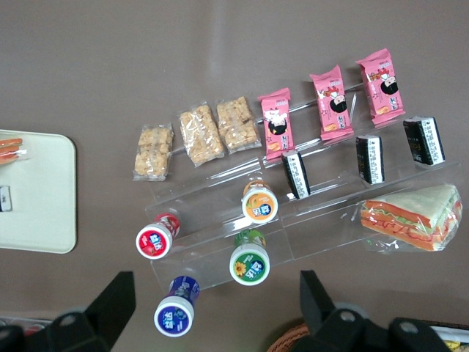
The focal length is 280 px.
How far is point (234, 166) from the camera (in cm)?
59.4
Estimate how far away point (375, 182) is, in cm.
44.5
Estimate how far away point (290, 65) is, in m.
0.56
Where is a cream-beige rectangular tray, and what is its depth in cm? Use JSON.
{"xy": [39, 224], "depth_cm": 63.0}
